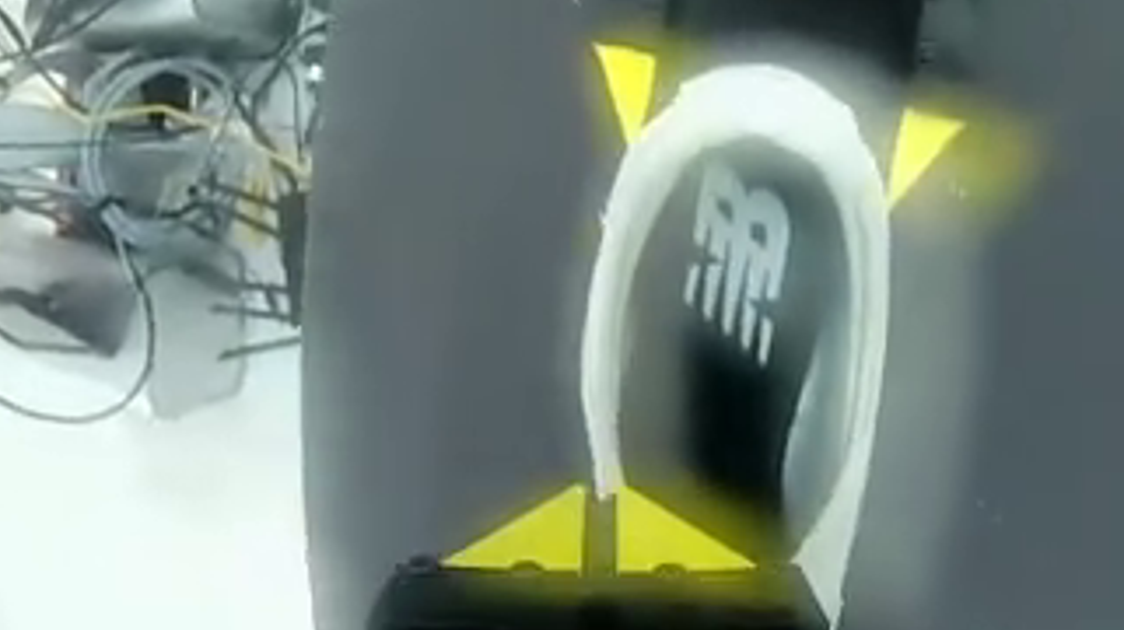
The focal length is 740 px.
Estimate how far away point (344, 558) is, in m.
0.30
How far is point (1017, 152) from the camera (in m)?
0.24
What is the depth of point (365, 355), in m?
0.30
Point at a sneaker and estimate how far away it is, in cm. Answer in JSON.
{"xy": [740, 292], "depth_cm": 22.3}
